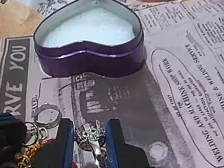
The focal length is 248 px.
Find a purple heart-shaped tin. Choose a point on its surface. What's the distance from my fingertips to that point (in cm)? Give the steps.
Where the fingertips would meet: pixel (87, 134), depth ≈ 12.9 cm
Purple heart-shaped tin: pixel (93, 60), depth ≈ 21.2 cm
Forward = object depth - fingertip depth = 21.2 - 12.9 = 8.3 cm
Right of the fingertips ≈ 0.6 cm
Down from the fingertips ≈ -4.2 cm
Straight-line distance = √(forward² + right² + down²) = √(8.3² + 0.6² + (-4.2)²) = 9.3 cm
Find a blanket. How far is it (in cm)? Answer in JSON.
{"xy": [213, 82], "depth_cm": 19.1}
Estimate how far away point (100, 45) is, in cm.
19.9
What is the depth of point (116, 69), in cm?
21.0
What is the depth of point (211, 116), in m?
0.168
